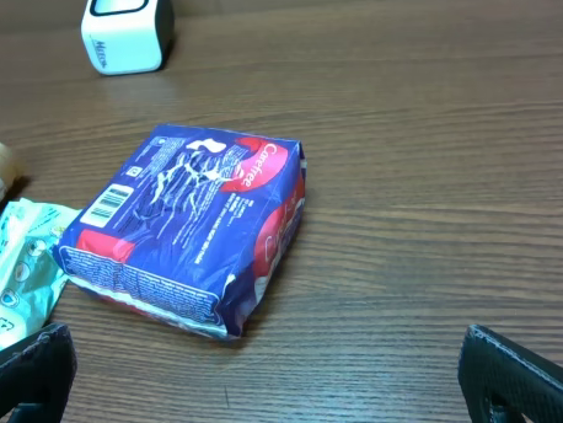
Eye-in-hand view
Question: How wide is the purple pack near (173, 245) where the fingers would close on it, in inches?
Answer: 4.7in

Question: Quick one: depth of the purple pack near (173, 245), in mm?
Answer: 216mm

